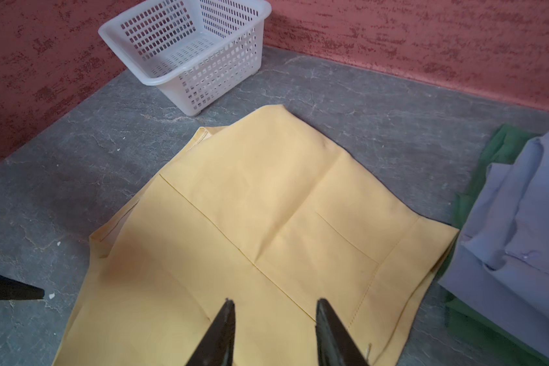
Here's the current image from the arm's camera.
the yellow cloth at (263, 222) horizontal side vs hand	left
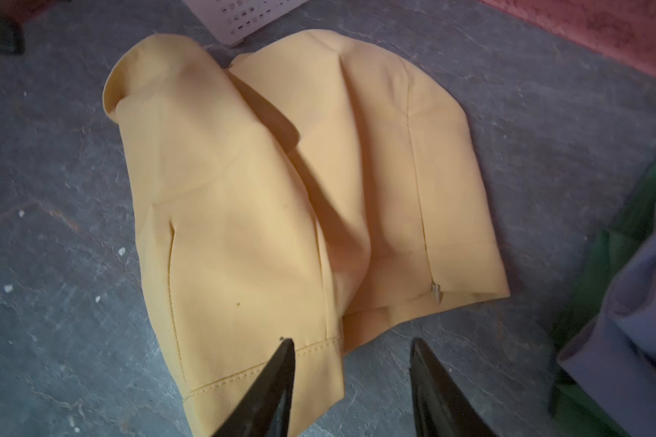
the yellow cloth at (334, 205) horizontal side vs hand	left
